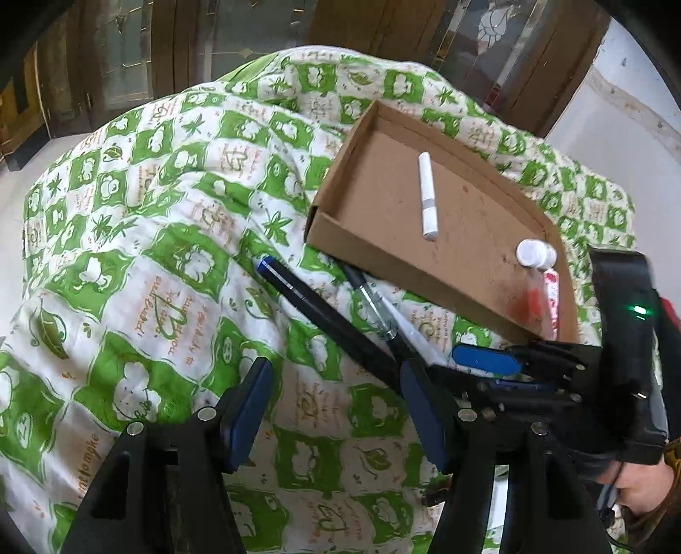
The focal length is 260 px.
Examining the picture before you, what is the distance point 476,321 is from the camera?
18.8cm

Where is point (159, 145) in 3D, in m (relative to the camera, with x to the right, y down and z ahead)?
(-0.154, -0.127, 0.163)

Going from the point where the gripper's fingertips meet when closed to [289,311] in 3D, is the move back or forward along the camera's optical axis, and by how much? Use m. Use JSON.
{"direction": "forward", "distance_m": 0.038}

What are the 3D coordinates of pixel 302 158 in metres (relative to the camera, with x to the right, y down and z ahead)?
(-0.029, -0.117, 0.208)

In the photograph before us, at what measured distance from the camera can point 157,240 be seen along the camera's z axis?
0.351 feet

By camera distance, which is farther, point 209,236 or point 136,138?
point 136,138

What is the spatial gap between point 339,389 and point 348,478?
2.20 inches

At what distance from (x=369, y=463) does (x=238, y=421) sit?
0.329ft

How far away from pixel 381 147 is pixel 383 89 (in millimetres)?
71

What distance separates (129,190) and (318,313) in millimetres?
194

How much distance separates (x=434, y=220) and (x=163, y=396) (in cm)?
22.2

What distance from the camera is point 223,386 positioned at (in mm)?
106

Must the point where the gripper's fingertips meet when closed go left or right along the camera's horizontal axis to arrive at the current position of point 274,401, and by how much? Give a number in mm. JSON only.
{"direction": "left", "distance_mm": 32}

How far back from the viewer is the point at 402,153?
259mm

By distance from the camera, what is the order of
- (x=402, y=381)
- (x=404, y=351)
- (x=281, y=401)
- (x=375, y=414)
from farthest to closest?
(x=404, y=351) > (x=375, y=414) > (x=281, y=401) > (x=402, y=381)

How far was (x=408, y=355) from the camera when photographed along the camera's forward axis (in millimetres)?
176

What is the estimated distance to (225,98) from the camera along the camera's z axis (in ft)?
0.58

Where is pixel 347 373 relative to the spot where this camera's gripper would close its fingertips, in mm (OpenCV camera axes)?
(8, 17, 30)

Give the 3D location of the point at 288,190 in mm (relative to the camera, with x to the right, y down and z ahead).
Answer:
(-34, -73, 177)

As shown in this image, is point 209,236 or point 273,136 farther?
point 273,136

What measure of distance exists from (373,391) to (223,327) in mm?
102

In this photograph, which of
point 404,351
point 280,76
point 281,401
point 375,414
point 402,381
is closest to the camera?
point 402,381

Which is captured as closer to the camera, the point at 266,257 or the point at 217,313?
the point at 217,313

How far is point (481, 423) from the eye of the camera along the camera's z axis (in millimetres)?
65

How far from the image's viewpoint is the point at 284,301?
0.555ft

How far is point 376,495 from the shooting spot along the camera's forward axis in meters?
0.12

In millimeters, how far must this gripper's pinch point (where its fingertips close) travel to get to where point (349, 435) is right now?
52
